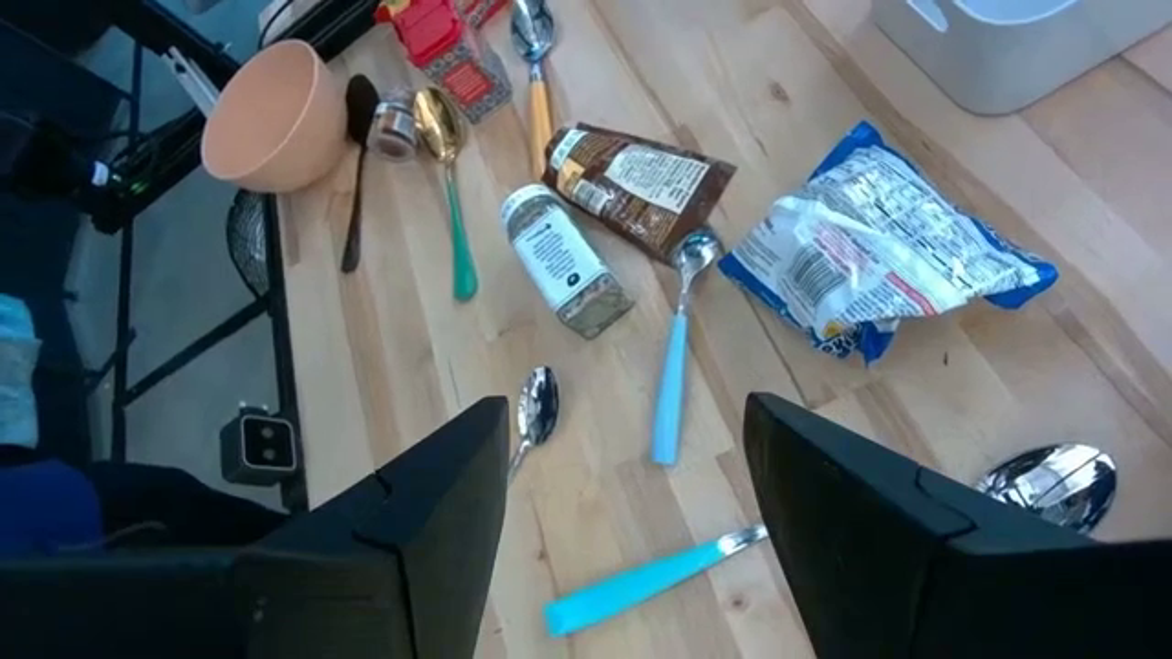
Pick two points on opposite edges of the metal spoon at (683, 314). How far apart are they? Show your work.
Physical span: about 14.8 cm
Edges: (652, 458), (702, 229)
Span in the image = sqrt((702 - 652)^2 + (458 - 229)^2) = 234 px
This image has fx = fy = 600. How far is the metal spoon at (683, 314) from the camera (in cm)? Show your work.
Distance = focal length * physical span / span in the image = 600 * 14.8 / 234 = 37.9 cm
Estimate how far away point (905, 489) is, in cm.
6.8
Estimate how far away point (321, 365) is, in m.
0.51
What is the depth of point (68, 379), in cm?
218.1
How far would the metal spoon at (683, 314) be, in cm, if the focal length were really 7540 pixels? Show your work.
Distance = focal length * physical span / span in the image = 7540 * 14.8 / 234 = 476.9 cm
